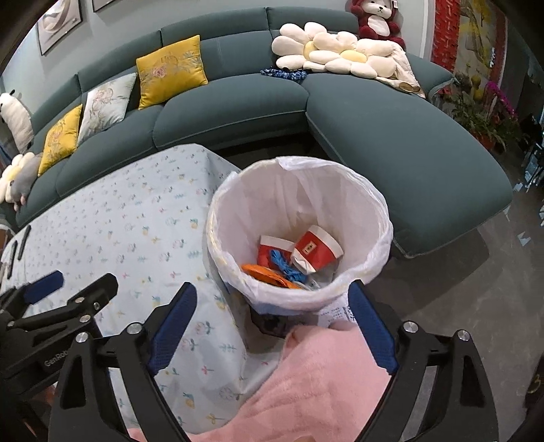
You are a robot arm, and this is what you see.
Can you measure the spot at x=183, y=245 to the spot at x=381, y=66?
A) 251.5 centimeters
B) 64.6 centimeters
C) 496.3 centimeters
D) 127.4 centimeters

D

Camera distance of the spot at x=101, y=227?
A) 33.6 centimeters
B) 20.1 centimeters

A

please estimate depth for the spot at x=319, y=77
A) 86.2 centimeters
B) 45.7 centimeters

A

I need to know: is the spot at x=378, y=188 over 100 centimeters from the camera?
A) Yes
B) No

B

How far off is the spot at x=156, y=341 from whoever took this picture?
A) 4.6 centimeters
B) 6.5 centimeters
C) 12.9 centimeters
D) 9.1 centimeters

B

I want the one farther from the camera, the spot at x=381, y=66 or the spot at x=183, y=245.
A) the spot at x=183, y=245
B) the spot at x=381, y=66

B

